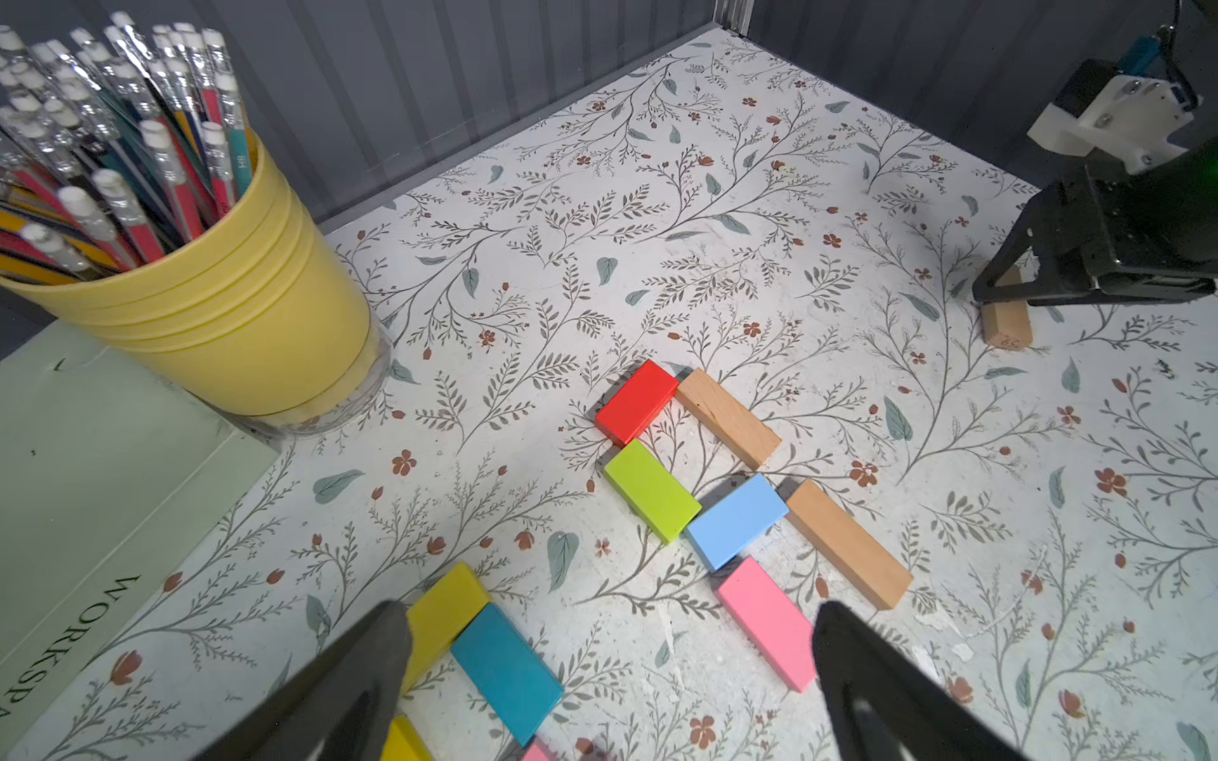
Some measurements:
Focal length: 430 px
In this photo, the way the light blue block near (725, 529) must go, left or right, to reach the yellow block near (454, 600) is left.
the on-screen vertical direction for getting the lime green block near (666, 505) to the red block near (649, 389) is up
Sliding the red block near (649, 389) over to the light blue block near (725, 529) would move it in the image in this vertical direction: down.
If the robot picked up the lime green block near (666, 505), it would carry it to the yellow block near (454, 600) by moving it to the left in the frame.
